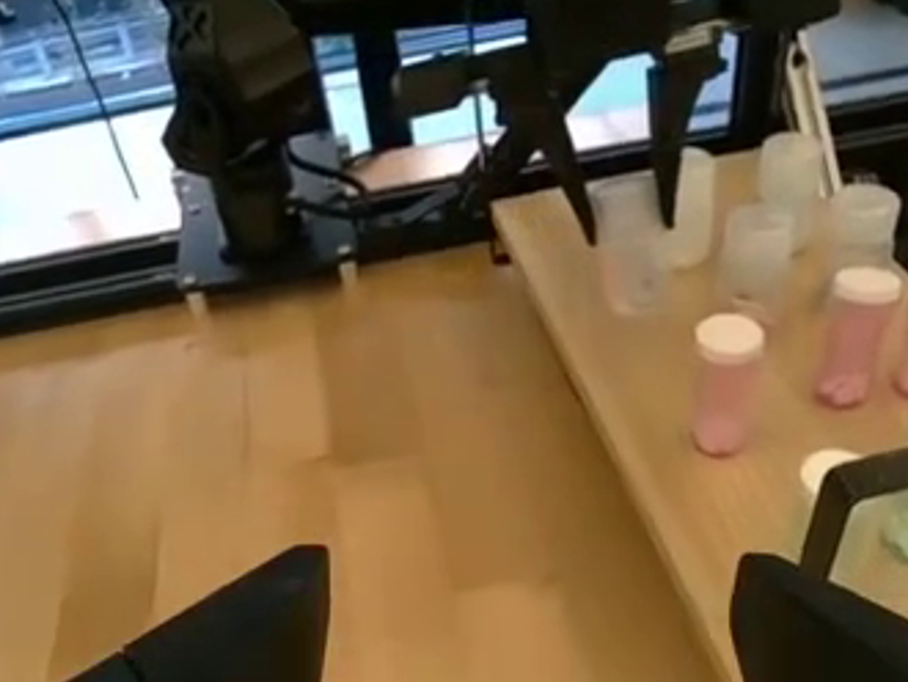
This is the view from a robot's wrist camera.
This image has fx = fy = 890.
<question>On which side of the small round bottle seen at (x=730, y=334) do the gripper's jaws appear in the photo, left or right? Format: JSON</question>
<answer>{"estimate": "left"}</answer>
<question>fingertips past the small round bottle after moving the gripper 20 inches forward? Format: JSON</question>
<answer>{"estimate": true}</answer>
